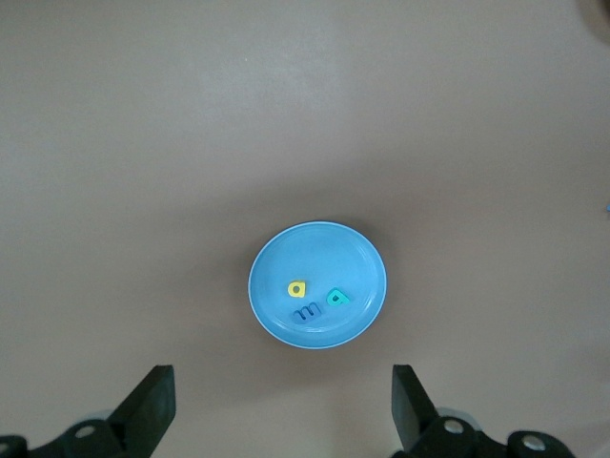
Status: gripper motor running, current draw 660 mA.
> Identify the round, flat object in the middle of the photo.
It is a blue plate.
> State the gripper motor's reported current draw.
660 mA
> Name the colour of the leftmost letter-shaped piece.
Yellow
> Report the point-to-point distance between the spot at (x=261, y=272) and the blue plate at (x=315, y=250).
8.2 centimetres
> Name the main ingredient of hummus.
Chickpeas
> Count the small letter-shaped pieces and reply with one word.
Three
